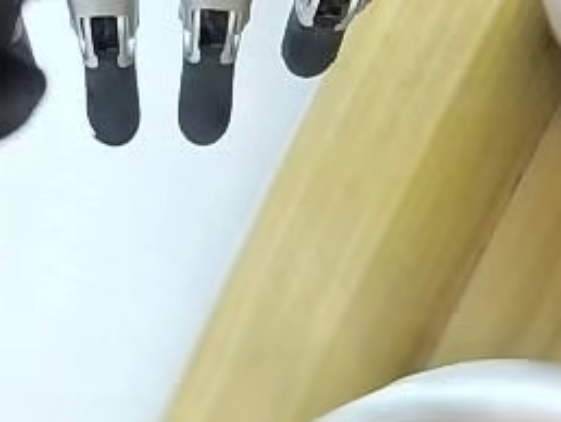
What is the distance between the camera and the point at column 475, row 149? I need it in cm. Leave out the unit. 14.8
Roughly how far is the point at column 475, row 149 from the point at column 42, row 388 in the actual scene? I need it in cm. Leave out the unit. 11.7
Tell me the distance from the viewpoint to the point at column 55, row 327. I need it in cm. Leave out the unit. 16.1
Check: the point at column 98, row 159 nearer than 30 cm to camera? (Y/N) Y
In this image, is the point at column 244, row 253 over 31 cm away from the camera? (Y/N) N
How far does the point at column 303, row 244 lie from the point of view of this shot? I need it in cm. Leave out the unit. 14.5
